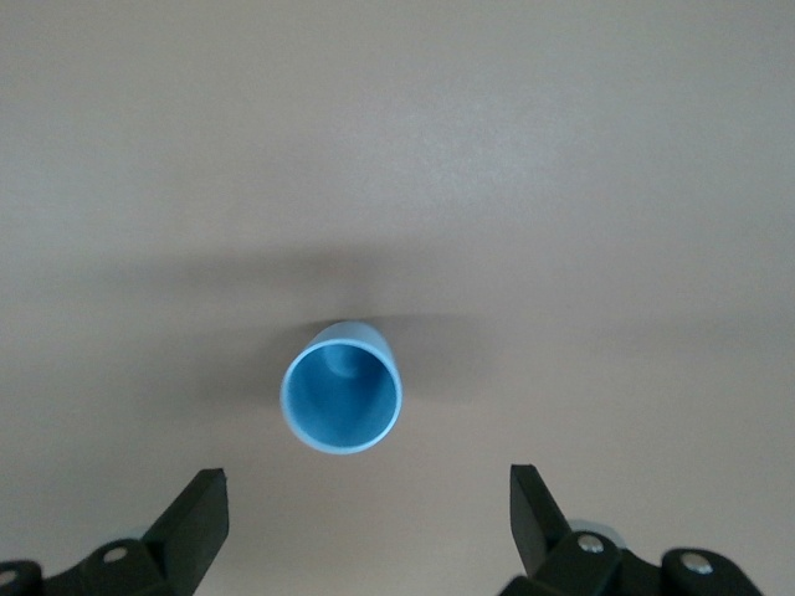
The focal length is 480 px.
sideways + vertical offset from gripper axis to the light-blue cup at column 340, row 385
Left: 1.5 in, down: 1.5 in
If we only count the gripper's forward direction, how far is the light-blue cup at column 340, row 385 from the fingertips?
9.3 in
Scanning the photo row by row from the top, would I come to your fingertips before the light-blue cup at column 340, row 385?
No
